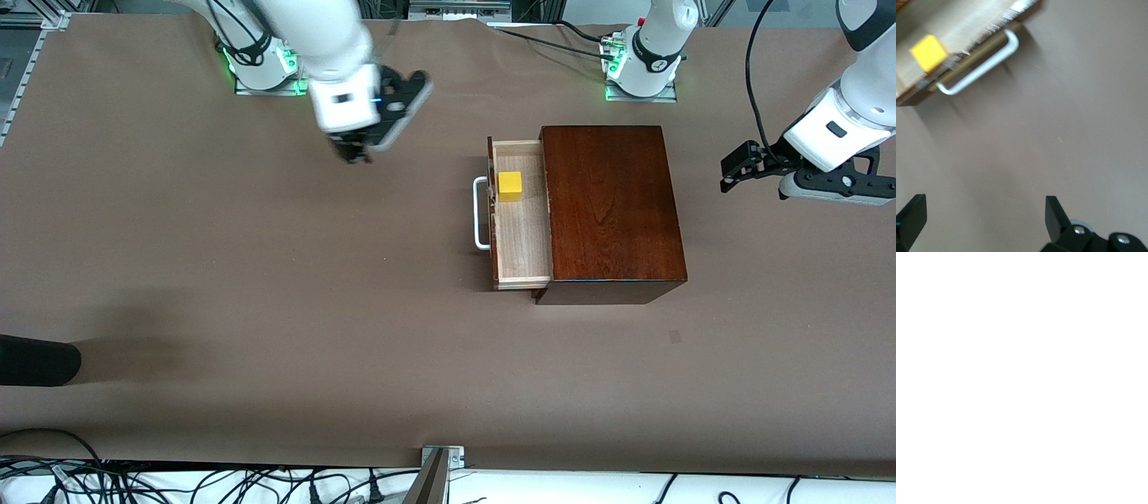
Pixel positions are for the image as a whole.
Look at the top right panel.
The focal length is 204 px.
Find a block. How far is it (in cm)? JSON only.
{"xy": [928, 51], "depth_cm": 36.0}
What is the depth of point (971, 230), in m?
0.560
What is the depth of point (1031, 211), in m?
0.534
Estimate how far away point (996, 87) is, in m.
0.522
